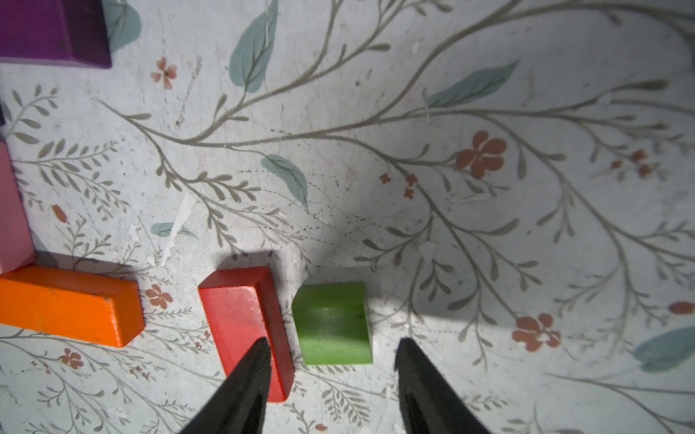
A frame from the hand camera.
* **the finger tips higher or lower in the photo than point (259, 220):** lower
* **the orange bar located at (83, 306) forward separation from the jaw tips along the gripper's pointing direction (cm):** 2.4
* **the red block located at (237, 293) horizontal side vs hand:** left
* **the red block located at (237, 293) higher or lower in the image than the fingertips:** higher
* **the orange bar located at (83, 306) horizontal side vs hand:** left
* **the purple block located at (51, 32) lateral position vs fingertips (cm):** left: 10.1
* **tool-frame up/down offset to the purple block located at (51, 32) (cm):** up: 10.3
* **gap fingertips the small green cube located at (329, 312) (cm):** 1.4
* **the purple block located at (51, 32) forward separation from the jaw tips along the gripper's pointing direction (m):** 0.039
